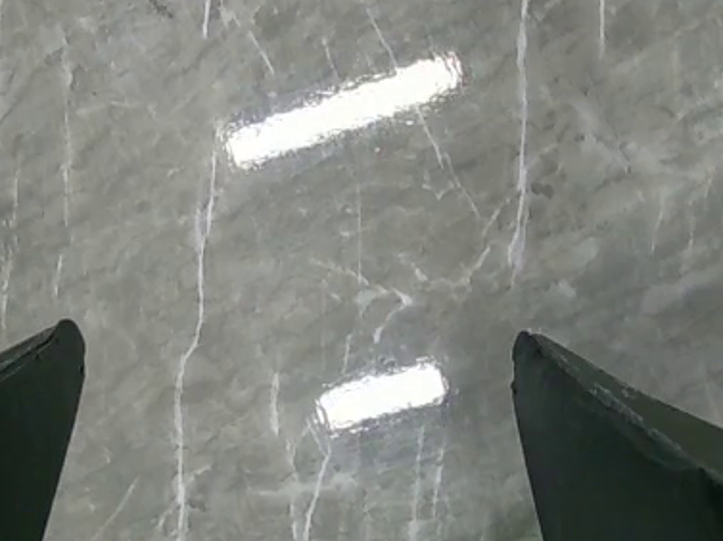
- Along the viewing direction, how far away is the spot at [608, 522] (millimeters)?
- Approx. 101 mm
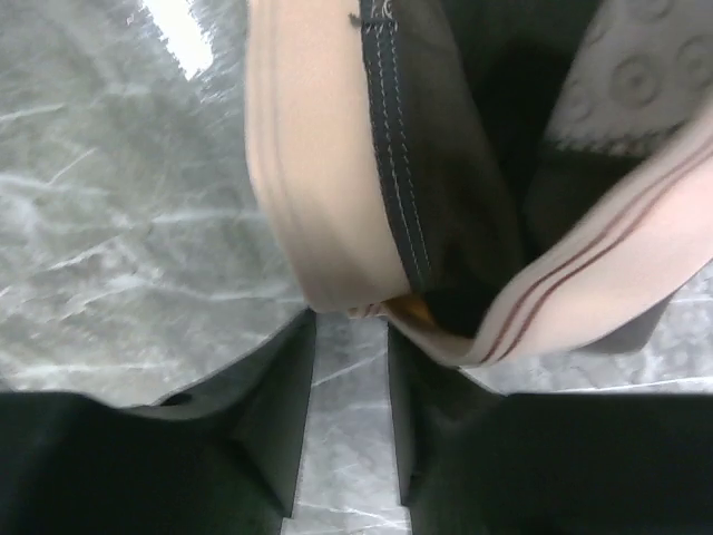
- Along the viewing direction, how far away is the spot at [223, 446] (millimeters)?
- Approx. 53 mm
